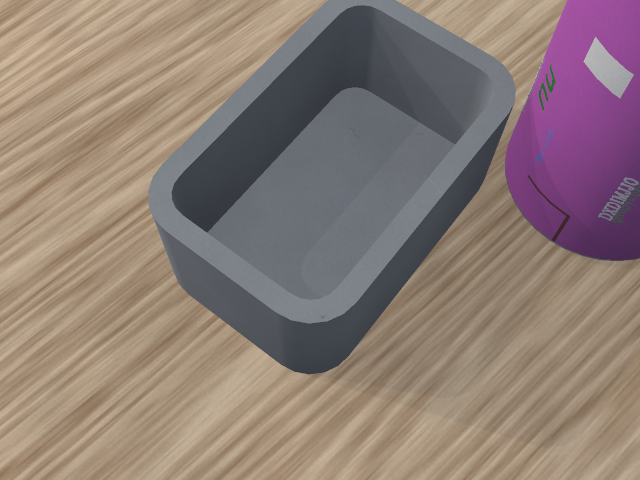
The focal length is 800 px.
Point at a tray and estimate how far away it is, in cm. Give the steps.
Location: (330, 177)
Opposite edges: (214, 312), (438, 26)
Apparent span = √((438 - 214)² + (312 - 26)²) = 363 px
Real span ≈ 11.4 cm
Distance = focal length × real span / apparent span = 800 × 11.4 / 363 = 25.1 cm
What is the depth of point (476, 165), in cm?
24.1
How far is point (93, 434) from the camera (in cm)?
23.7
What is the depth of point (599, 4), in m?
0.188
